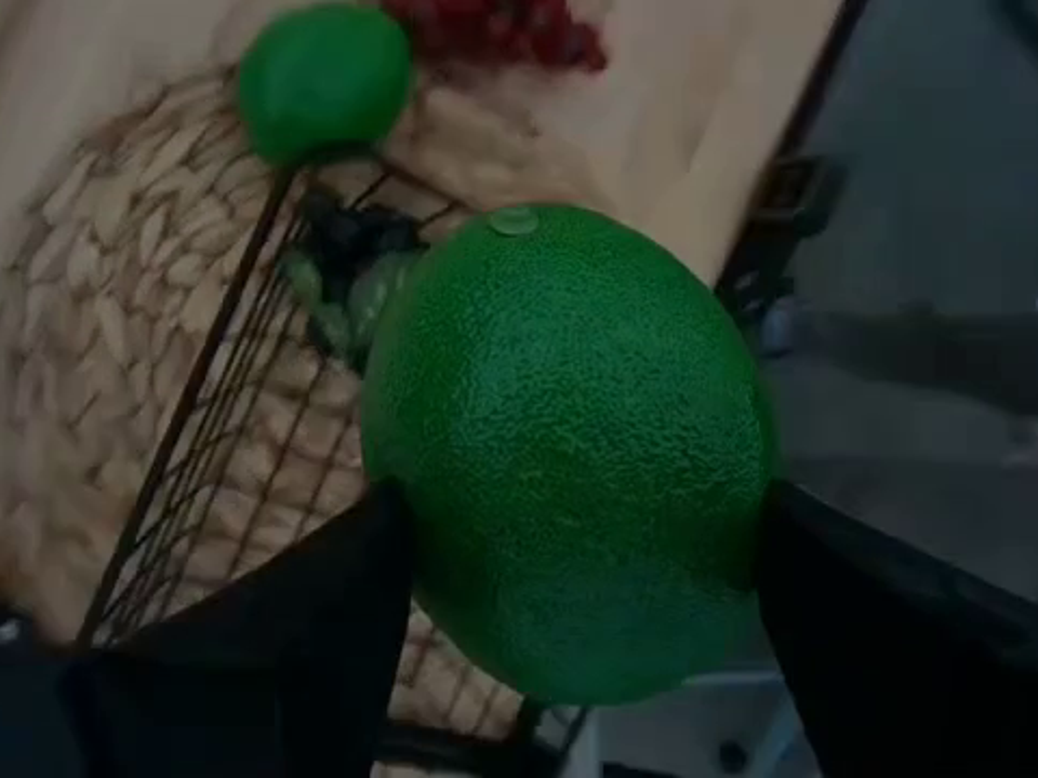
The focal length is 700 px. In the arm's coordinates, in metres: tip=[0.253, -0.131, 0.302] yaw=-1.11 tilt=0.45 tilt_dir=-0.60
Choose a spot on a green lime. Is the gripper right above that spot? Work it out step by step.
Green lime: at (567, 441)
Going straight down, the gripper lands at: (586, 517)
Offset right in the picture ≈ -0.010 m
Offset up in the picture ≈ 0.016 m
Picture right, in the arm's axes = (cos(yaw), sin(yaw)) = (cos(-1.11), sin(-1.11)) = (0.445, -0.896)
Picture up, in the arm's axes = (-sin(yaw), cos(yaw)) = (0.896, 0.445)
Move = offset right × picture right + offset up × picture up = -0.010 × (0.445, -0.896) + 0.016 × (0.896, 0.445) = (0.010, 0.016) m
Goal = tip + move = (0.253, -0.131) + (0.010, 0.016) = (0.263, -0.115) m
Length of the move = √(0.010² + 0.016²) = 0.019 m
Lined up (within 0.02 m)? 0.019 < 0.02, so yes
